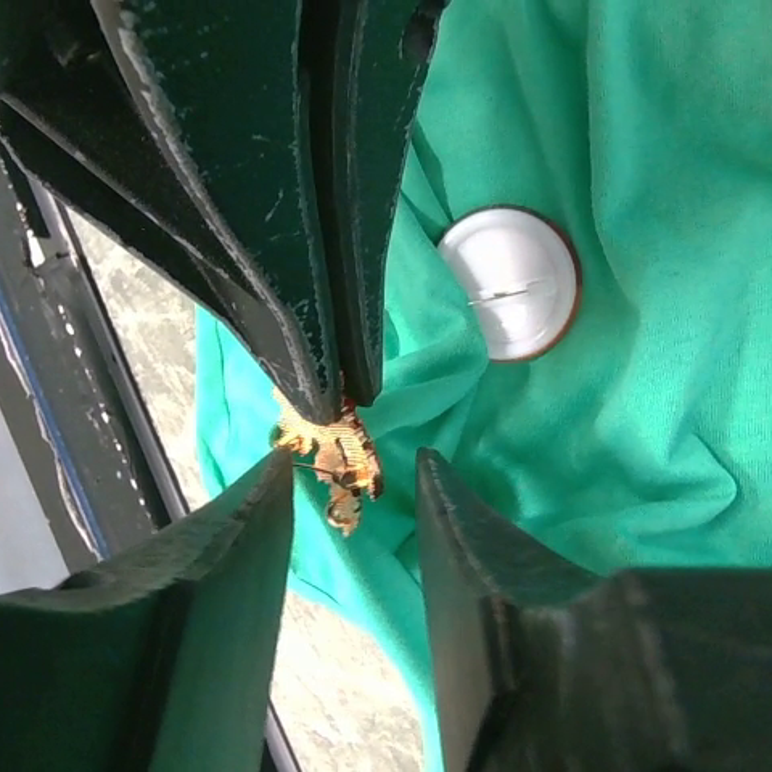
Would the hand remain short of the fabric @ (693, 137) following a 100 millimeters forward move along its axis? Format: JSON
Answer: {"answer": false}
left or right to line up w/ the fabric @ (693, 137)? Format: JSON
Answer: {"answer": "right"}
